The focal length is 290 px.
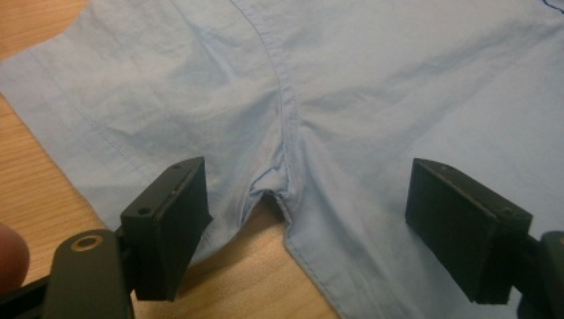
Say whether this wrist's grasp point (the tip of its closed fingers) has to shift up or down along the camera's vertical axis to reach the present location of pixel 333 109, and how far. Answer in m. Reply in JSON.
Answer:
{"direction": "up", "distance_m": 0.026}

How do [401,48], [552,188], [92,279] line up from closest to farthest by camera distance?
[92,279], [552,188], [401,48]

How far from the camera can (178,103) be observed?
0.113m

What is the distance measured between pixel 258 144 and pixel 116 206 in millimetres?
54

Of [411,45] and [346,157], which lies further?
[411,45]

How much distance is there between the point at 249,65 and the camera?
5.12 inches

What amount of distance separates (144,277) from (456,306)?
0.264ft

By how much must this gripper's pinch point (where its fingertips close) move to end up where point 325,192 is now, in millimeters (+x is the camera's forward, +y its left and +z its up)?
(-17, -4, -4)

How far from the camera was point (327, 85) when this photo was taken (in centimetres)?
11.7

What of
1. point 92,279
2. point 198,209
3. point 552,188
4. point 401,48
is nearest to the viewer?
point 92,279

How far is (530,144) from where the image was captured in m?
0.114

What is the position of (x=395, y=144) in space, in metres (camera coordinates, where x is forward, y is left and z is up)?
(0.101, -0.041, 0.005)

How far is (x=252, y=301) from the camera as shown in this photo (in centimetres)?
9.0

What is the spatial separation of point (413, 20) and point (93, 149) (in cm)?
16.5

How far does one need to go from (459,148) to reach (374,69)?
0.050 m

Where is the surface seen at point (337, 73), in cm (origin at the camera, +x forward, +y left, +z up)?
(12.3, -2.4, 3.6)

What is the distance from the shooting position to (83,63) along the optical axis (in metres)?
0.140

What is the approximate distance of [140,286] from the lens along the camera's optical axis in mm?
63

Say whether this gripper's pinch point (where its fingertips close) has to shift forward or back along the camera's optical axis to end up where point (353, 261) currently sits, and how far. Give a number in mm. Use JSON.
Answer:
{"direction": "back", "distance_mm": 19}

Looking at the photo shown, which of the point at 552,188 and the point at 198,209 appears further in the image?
the point at 552,188

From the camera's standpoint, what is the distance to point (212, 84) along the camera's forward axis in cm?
12.1

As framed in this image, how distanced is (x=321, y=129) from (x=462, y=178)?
47 mm

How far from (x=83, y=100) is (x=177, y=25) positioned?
0.181 ft

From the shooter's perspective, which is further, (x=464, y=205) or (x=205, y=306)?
(x=205, y=306)

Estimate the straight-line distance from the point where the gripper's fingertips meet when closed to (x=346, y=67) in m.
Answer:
0.055

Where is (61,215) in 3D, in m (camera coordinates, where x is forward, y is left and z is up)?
(0.104, 0.080, -0.021)

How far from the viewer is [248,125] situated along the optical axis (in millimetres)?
102
